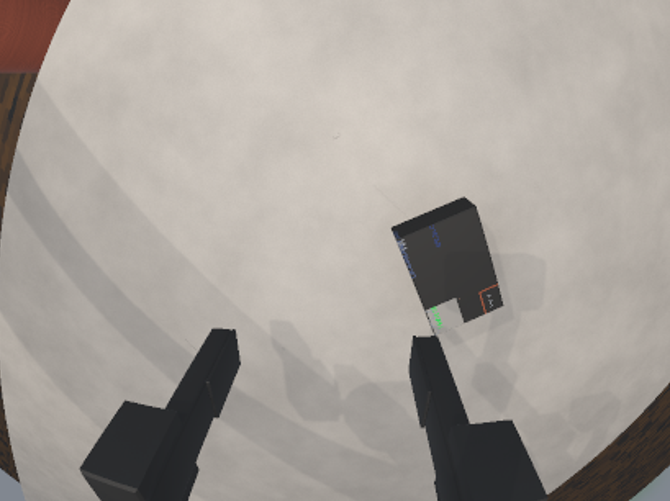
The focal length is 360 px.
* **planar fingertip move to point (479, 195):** right 3 inches, up 2 inches
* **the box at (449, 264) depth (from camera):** 7 inches
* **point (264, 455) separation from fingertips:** 7 inches
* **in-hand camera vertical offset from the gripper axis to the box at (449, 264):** up 1 inch
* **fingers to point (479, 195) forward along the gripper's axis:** 2 inches
